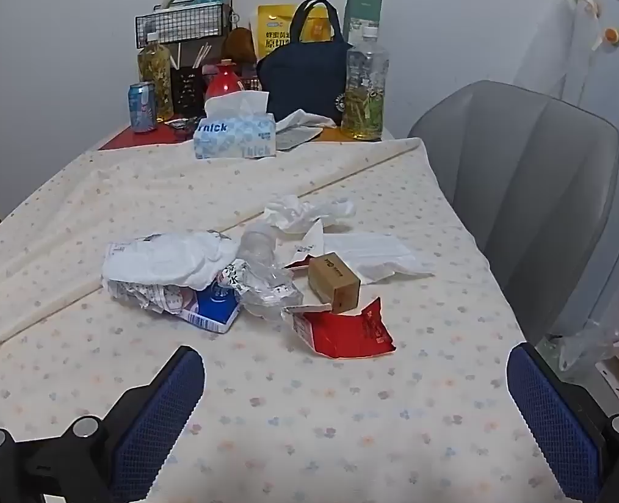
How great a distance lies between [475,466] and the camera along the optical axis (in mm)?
195

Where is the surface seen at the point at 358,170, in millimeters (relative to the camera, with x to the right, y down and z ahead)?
(75, -128, 581)

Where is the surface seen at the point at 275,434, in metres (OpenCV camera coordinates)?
(-0.025, 0.119, 0.224)

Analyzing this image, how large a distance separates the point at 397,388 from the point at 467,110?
0.680 metres

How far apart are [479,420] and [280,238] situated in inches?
10.90

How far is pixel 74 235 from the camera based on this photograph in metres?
0.404

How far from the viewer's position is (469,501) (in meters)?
0.175

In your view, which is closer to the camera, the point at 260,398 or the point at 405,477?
the point at 405,477

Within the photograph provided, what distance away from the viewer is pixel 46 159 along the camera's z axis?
113.2 cm

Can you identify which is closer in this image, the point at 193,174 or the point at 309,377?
the point at 309,377

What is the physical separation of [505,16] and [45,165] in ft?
5.603

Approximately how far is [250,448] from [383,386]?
0.104 metres

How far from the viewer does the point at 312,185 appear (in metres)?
0.513

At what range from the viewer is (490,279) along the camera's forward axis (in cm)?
35.9

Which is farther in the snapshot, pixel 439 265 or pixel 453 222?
pixel 453 222

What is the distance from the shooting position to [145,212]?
46.1 centimetres

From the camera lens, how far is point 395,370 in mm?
266

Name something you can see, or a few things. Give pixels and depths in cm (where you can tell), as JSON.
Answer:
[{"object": "can", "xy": [141, 107], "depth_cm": 74.3}, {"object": "torn red wrapper", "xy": [348, 331], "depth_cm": 30.0}, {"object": "small brown box", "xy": [334, 281], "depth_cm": 30.9}, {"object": "tissue box", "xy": [235, 133], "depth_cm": 58.2}, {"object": "dark bag", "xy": [305, 72], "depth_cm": 73.5}, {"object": "crushed clear bottle", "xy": [259, 255]}]
